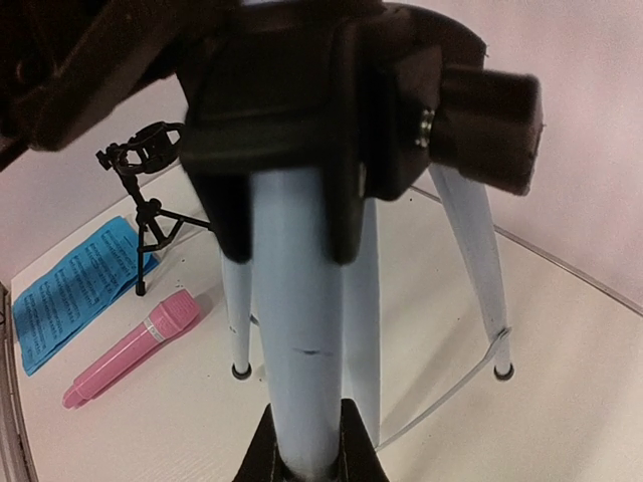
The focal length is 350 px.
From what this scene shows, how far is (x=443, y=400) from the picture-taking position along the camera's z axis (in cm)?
30.5

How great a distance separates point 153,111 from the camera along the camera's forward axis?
654mm

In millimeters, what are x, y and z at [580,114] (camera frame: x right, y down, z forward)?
(298, -142, 291)

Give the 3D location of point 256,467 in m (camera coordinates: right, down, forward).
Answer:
(-0.012, 0.048, 0.062)

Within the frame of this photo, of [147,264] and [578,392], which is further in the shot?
[147,264]

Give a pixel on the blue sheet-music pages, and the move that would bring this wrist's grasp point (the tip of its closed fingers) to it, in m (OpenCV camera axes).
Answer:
(71, 292), offset (-0.422, 0.037, 0.402)

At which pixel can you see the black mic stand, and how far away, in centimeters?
[147, 212], 47.3 centimeters

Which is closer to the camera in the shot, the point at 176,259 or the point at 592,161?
the point at 592,161

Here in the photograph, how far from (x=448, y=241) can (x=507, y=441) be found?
27.8cm

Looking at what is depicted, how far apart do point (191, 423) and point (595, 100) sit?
0.565m

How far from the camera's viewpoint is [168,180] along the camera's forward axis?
0.706 meters

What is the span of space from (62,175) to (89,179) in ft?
0.207

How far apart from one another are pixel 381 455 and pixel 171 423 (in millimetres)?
227

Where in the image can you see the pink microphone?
(131,346)

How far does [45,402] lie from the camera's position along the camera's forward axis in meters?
0.349

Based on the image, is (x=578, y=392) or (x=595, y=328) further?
(x=595, y=328)

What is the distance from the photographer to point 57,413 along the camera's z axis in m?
0.337

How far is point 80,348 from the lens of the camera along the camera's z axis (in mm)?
412

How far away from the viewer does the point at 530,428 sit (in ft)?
0.861

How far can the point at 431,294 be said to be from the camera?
1.321 feet
